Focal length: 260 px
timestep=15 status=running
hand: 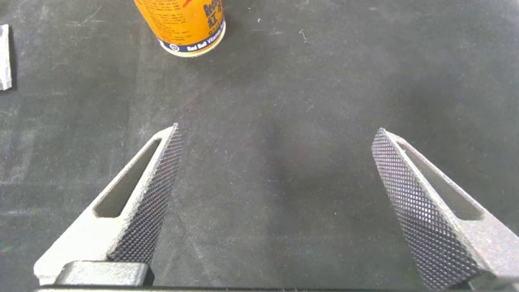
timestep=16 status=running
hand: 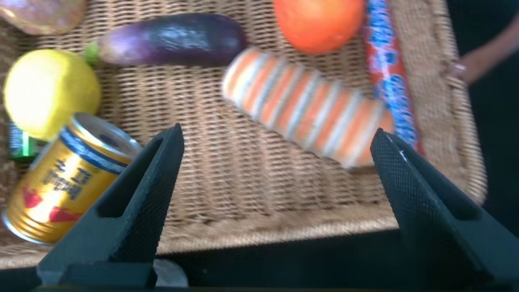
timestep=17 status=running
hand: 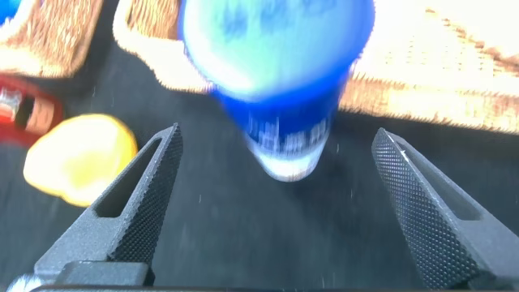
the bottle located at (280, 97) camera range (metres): 0.07
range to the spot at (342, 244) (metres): 0.20
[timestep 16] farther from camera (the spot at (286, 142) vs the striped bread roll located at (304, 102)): spot at (286, 142)
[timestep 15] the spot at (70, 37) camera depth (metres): 0.25
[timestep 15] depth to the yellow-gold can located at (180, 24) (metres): 0.20
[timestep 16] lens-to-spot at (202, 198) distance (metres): 0.25
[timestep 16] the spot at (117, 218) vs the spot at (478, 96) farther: spot at (478, 96)
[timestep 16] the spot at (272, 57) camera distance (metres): 0.22
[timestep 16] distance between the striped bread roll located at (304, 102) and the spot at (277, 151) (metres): 0.06
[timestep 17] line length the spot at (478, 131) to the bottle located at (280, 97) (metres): 0.22
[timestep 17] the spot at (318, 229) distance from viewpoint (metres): 0.21
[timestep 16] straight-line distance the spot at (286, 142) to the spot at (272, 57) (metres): 0.08
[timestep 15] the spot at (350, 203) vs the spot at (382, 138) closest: spot at (382, 138)
